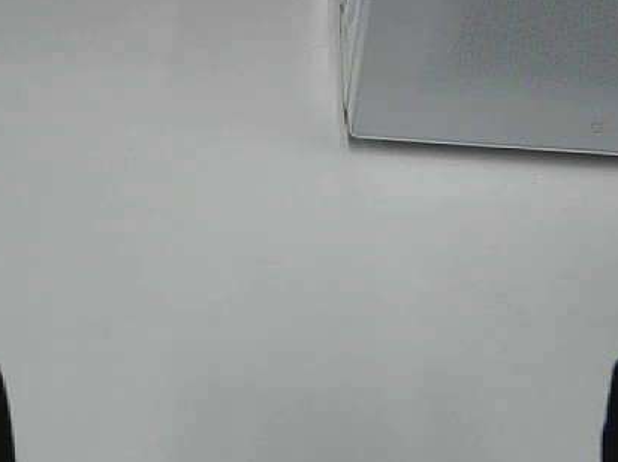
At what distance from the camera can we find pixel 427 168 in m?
0.52

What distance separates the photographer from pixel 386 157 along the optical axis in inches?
20.69

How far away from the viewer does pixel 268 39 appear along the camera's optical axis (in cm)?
61.6

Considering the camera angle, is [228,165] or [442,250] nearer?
[442,250]

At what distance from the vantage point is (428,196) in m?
0.50

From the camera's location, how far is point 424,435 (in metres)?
0.39

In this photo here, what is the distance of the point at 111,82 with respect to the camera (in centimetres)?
57.0

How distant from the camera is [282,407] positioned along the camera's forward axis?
15.60 inches

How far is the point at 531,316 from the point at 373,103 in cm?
17.1

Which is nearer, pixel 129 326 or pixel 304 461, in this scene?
pixel 304 461

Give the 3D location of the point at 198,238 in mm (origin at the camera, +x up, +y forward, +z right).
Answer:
(-5, 471, -71)

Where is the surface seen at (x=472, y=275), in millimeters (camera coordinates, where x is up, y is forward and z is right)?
(-28, 457, 101)

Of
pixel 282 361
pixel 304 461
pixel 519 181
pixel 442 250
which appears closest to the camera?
pixel 304 461

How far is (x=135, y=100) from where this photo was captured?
55.7 cm

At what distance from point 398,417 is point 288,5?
0.40 metres

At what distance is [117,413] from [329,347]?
0.12 metres

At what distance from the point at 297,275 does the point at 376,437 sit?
4.44 inches

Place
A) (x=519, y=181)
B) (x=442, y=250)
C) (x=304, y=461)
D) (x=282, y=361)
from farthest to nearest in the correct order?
(x=519, y=181) → (x=442, y=250) → (x=282, y=361) → (x=304, y=461)

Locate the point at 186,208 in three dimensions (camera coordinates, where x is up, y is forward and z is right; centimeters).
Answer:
(1.5, 48.8, -8.1)

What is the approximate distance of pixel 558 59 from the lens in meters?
0.46

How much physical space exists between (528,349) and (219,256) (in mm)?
193

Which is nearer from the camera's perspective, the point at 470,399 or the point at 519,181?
the point at 470,399

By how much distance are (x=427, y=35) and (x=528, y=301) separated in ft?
0.57
